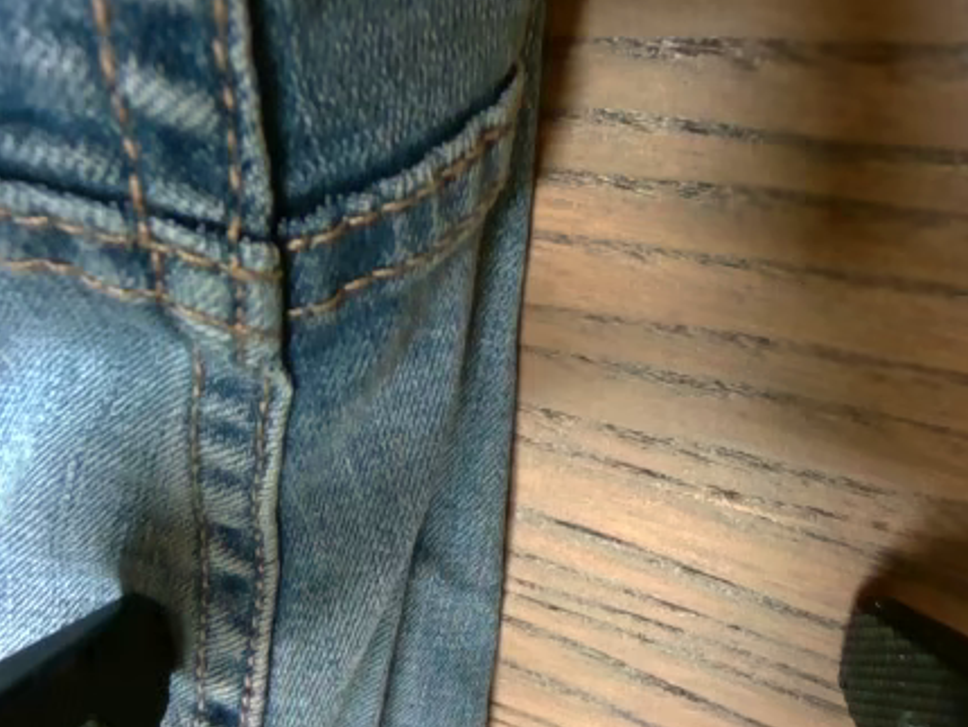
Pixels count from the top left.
Input: The denim: nearer than 140 millimeters to the end effector's fingertips?
Output: yes
